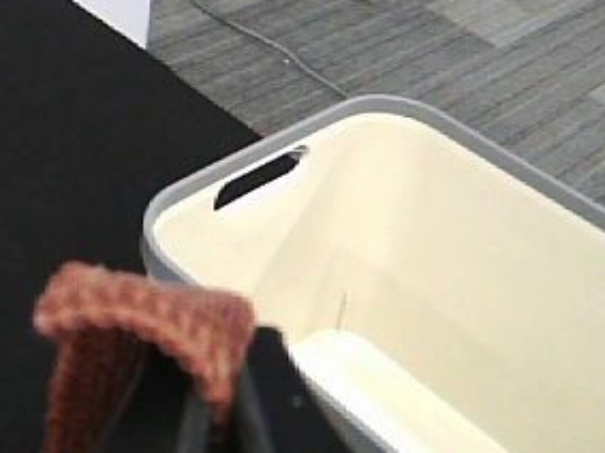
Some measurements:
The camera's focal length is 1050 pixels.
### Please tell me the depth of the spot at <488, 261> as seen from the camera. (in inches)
about 28.5in

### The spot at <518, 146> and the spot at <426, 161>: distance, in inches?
about 62.6in

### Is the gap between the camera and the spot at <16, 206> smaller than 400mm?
no

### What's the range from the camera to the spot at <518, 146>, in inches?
about 89.4in

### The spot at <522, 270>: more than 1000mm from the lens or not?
no

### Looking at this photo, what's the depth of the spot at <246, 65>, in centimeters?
about 235.1cm

